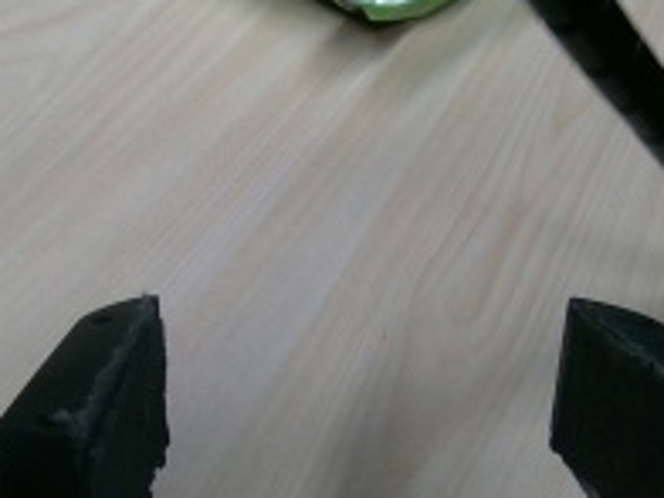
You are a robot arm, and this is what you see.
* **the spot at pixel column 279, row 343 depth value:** 19 cm
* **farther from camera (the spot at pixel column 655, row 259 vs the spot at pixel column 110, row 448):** The spot at pixel column 655, row 259
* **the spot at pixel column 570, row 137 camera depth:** 27 cm
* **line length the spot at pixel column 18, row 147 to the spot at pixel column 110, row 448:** 18 cm
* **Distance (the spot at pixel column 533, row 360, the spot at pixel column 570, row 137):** 10 cm
